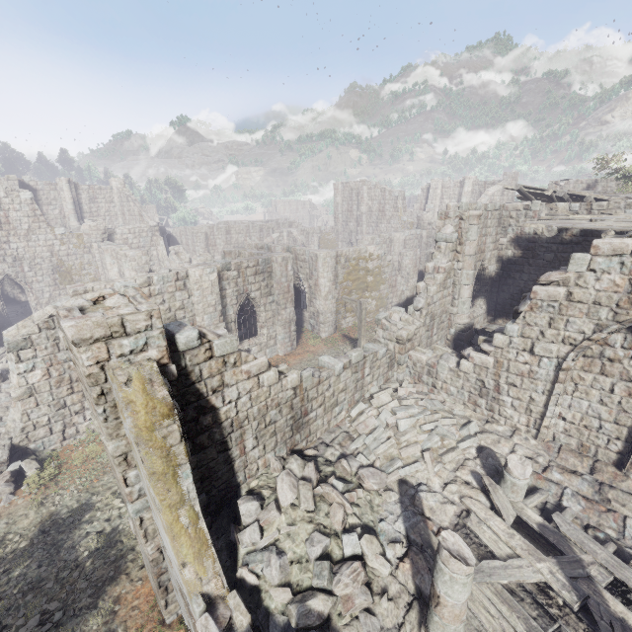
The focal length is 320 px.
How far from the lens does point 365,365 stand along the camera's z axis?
1127 centimetres

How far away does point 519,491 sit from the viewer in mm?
7531

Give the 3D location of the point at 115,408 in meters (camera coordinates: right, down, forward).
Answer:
(-3.47, 1.59, 5.45)

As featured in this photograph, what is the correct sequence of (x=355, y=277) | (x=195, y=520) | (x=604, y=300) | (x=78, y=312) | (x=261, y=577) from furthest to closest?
(x=355, y=277), (x=604, y=300), (x=261, y=577), (x=195, y=520), (x=78, y=312)

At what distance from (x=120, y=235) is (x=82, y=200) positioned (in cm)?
997

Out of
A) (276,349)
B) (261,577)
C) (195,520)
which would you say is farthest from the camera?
(276,349)

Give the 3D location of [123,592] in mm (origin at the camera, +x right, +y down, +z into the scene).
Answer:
(-4749, 6848, 7812)

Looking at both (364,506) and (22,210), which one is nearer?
(364,506)

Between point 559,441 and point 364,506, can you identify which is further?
point 559,441

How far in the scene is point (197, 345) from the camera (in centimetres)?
646

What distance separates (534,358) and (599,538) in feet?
14.3

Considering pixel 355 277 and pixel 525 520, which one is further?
pixel 355 277

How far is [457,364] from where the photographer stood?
11.3 m

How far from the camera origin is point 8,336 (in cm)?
1144

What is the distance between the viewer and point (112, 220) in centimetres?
3719

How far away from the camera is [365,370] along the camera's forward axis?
1136 centimetres

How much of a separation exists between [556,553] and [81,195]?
149ft

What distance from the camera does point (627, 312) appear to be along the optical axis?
774cm

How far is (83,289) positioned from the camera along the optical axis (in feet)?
40.9

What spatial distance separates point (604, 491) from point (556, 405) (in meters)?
2.22

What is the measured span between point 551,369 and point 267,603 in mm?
9207

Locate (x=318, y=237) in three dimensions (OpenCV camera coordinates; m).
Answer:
(0.35, -11.15, 44.88)

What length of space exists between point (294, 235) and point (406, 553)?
36868mm
